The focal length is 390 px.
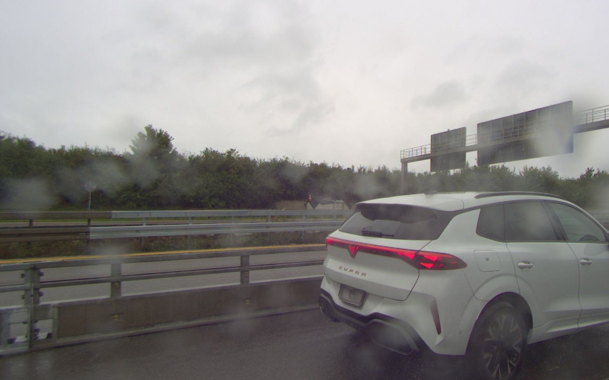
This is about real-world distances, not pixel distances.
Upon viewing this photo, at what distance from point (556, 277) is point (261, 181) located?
37.3 metres

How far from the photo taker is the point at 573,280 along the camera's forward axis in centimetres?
359

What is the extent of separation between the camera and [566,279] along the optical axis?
11.7 ft

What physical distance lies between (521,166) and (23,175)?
66.7 m

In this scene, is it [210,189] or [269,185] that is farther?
[269,185]

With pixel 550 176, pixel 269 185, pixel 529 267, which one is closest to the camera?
pixel 529 267

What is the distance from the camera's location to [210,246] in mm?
12298

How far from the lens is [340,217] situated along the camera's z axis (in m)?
2.96

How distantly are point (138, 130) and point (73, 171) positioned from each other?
736 centimetres

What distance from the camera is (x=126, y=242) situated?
37.9 feet

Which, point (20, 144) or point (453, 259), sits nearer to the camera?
point (453, 259)

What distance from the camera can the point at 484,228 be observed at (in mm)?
3001

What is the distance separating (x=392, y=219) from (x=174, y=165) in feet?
123

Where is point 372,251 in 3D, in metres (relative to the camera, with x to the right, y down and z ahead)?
(0.47, 0.41, 2.69)

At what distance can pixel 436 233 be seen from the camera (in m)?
2.87

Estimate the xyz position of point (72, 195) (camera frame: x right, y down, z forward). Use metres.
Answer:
(-18.81, 0.44, 32.44)

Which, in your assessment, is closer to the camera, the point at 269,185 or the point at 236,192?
the point at 236,192

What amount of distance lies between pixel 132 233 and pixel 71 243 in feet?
5.92

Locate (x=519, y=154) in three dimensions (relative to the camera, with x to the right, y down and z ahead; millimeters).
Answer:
(19908, -3160, 35585)

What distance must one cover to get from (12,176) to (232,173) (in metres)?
17.4

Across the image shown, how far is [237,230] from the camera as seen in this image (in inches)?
497

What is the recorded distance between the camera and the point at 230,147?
41.1 metres

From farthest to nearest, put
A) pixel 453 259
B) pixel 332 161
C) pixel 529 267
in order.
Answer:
pixel 332 161
pixel 529 267
pixel 453 259
